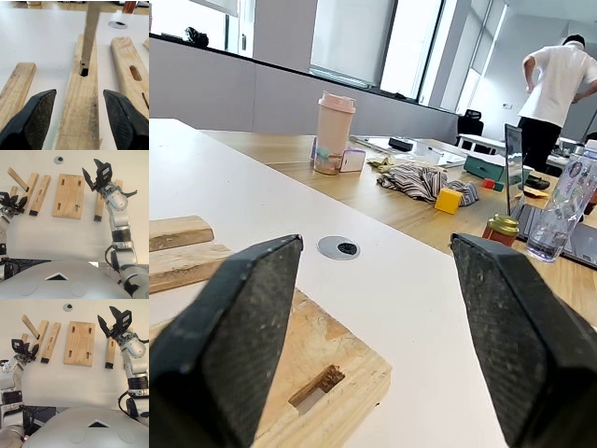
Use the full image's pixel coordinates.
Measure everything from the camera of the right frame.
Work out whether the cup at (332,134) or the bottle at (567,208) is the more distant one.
the cup
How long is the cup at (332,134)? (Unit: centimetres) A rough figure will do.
about 18 centimeters
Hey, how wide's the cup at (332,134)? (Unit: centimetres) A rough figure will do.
about 7 centimeters
